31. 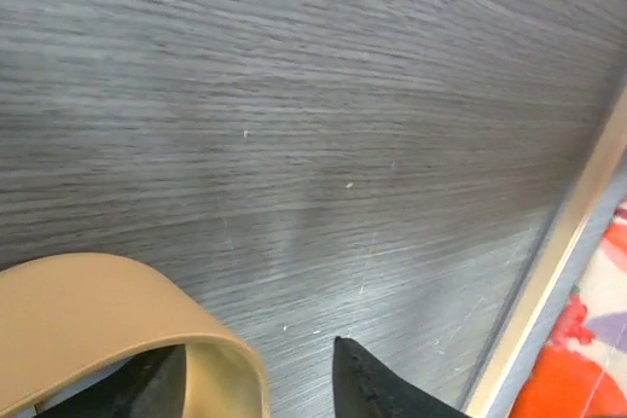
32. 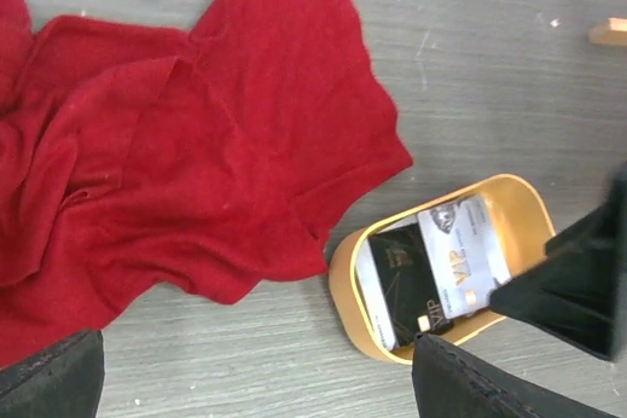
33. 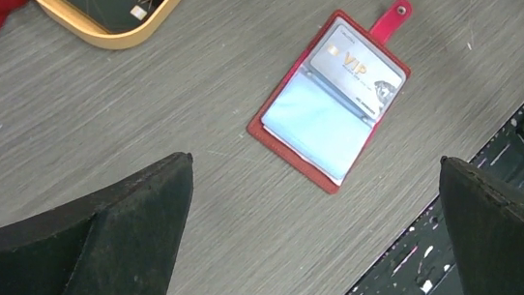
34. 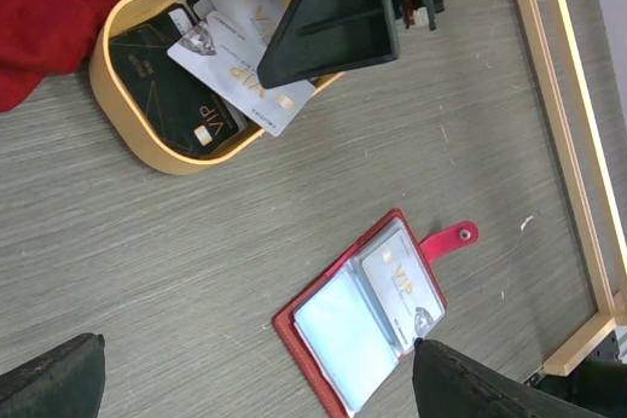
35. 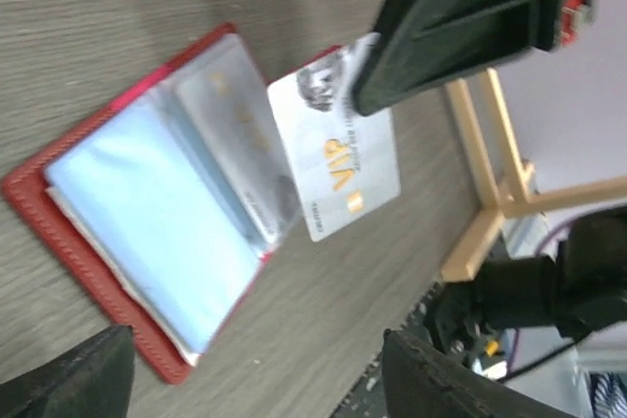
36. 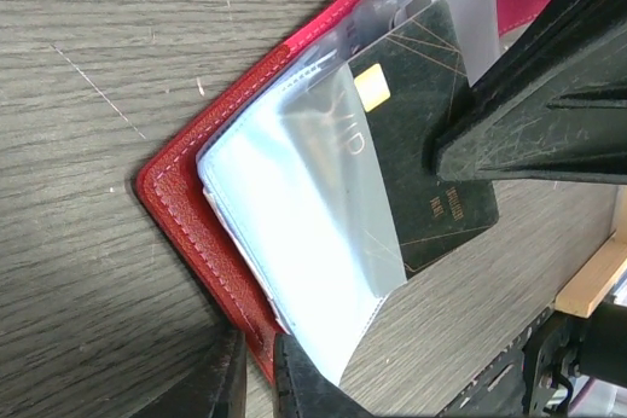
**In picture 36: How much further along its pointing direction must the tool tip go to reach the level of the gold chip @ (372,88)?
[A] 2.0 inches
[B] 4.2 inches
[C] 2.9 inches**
A

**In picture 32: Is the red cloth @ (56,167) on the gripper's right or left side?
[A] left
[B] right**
A

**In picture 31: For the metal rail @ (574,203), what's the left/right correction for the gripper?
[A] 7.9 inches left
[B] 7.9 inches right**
B

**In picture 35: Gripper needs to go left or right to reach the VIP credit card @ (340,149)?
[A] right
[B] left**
A

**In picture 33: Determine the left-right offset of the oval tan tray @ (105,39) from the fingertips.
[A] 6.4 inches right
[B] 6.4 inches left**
B

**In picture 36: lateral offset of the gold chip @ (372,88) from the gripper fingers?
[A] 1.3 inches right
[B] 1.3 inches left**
A

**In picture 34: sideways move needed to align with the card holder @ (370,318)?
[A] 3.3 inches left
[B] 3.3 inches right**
B

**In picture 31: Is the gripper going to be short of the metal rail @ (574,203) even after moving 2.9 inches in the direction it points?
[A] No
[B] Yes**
B

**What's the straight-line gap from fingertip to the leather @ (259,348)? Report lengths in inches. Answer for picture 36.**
0.2 inches.

